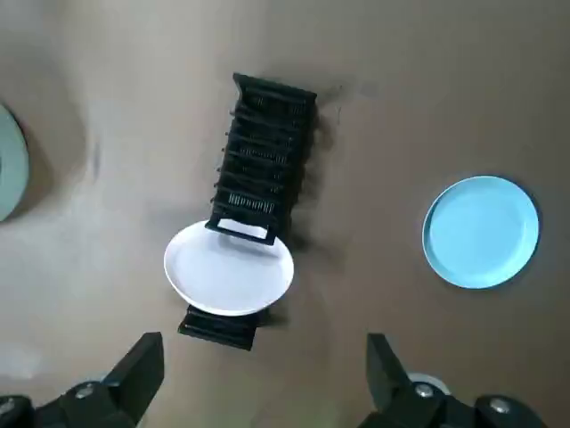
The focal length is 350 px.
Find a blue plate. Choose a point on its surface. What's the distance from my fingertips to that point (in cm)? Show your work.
Where the fingertips would meet: at (267, 336), depth ≈ 15.6 cm
Blue plate: at (479, 238), depth ≈ 56.7 cm
Ahead = object depth - fingertip depth = 56.7 - 15.6 = 41.1 cm
Right of the fingertips ≈ 32.8 cm
Down from the fingertips ≈ -1.7 cm
Distance = √(ahead² + right² + down²) = √(41.1² + 32.8² + (-1.7)²) = 52.6 cm
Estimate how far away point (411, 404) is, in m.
0.090
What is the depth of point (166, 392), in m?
0.640
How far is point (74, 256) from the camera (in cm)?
60.4
